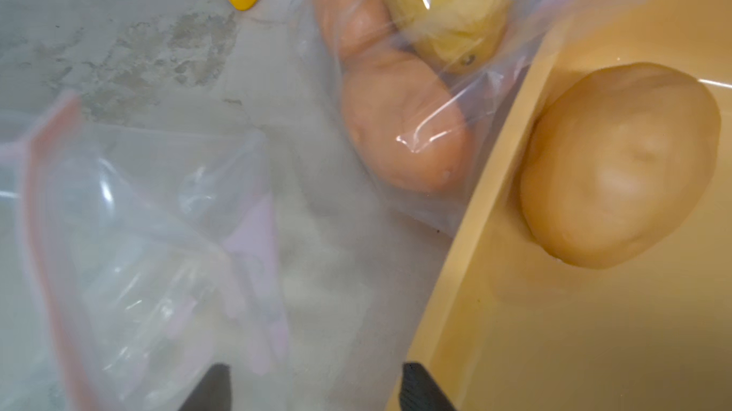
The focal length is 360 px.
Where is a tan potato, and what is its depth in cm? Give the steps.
Pixel: (618, 167)
Opposite edges: (589, 267), (648, 63)
Size in pixels = sqrt((648 - 589)^2 + (267 - 63)^2) = 212 px
Physical size ≈ 9.0 cm
Depth = focal length * physical size / size in pixels = 360 * 9.0 / 212 = 15.3 cm
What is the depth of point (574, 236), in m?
0.158
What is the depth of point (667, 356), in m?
0.164
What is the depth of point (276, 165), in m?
0.259
